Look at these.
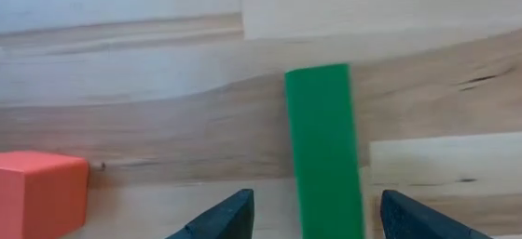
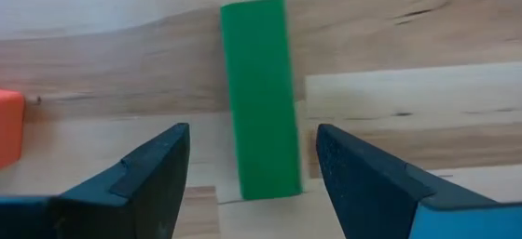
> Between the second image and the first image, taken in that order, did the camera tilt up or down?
up
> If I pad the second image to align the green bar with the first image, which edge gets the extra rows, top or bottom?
top
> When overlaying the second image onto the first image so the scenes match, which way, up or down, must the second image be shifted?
down
